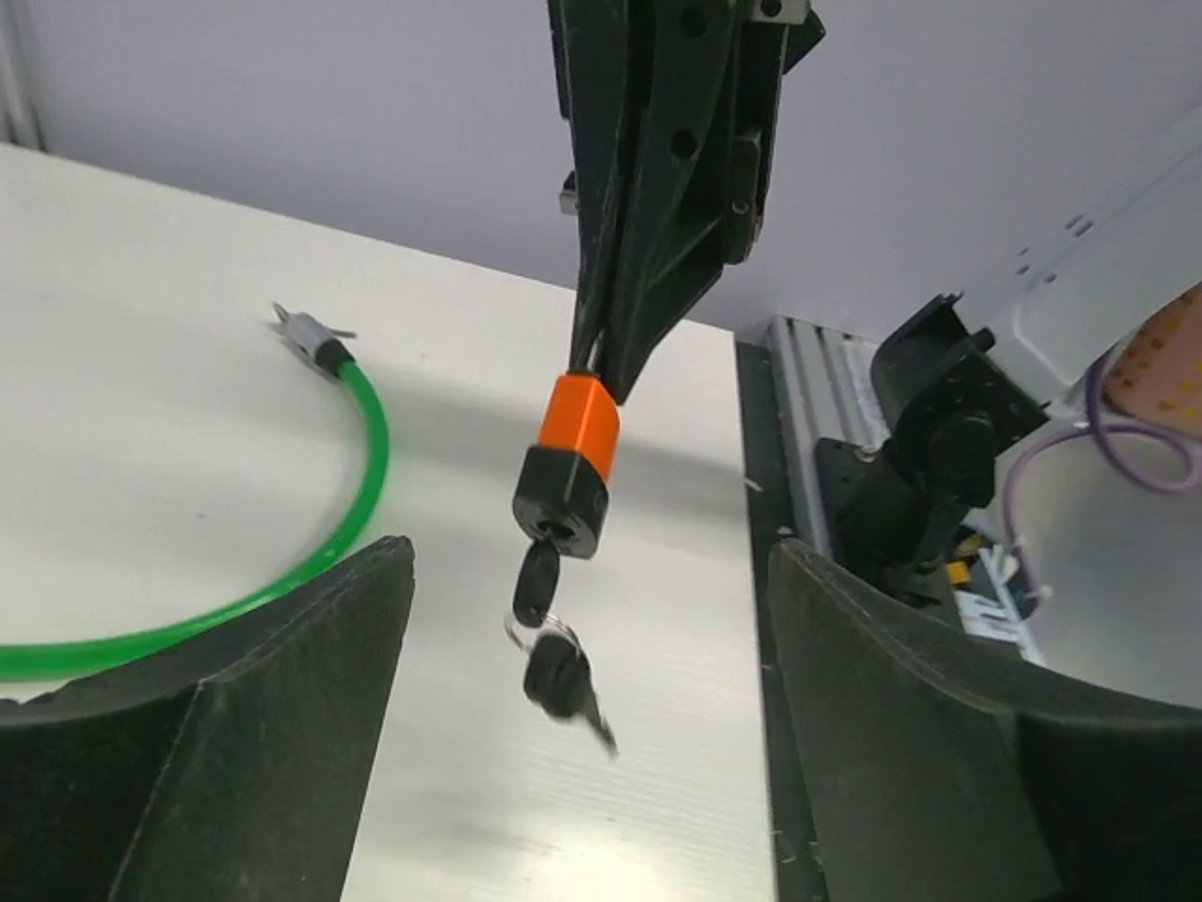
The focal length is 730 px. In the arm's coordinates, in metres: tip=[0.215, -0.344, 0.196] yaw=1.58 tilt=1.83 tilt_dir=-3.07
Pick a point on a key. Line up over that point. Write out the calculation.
Key: pixel (556, 684)
Spot straight below the gripper: below the picture
Error right in the picture ≈ 0.006 m
Error up in the picture ≈ 0.021 m
Picture right, in the arm's axes = (cos(yaw), sin(yaw)) = (cos(1.58), sin(1.58)) = (-0.009, 1.000)
Picture up, in the arm's axes = (-sin(yaw), cos(yaw)) = (-1.000, -0.009)
Move = error right × picture right + error up × picture up = 0.006 × (-0.009, 1.000) + 0.021 × (-1.000, -0.009) = (-0.021, 0.006) m
Goal = tip + move = (0.215, -0.344) + (-0.021, 0.006) = (0.194, -0.338) m
Distance to move = √((-0.021)² + 0.006²) = 0.022 m
Lined up before moving (within 0.02 m)? 0.022 ≥ 0.02, so no
